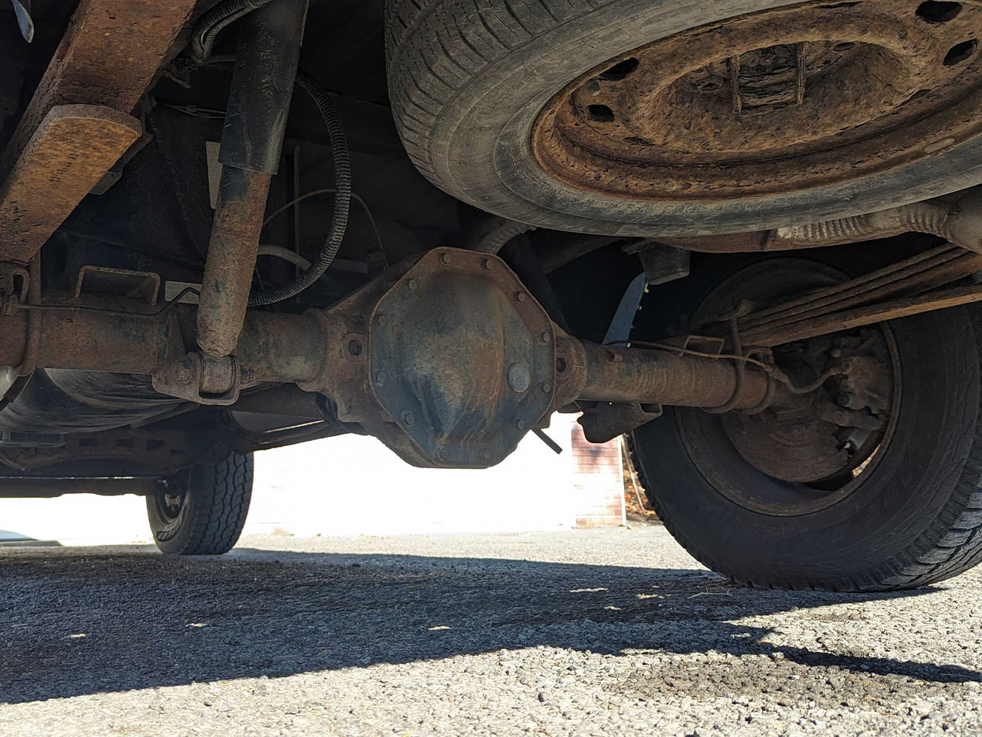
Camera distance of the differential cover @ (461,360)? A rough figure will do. 1324 millimetres
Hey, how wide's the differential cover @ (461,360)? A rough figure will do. 248 millimetres
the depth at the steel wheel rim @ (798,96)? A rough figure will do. 1059 millimetres
